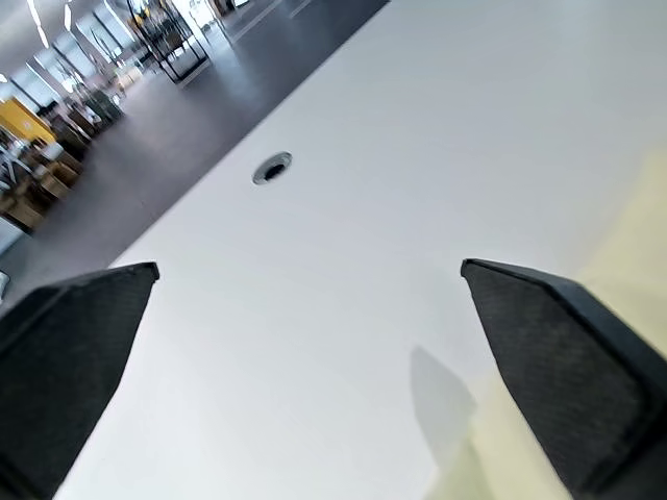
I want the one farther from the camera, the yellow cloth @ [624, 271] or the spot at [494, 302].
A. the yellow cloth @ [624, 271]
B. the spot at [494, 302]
A
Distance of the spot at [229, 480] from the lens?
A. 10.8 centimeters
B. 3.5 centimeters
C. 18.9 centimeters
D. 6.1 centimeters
C
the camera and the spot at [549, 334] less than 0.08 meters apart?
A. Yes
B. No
A
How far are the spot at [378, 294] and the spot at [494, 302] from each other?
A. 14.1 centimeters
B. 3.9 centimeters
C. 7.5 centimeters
A
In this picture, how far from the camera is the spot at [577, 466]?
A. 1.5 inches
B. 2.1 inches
B
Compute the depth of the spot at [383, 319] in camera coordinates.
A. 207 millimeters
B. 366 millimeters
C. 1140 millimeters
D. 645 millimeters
A
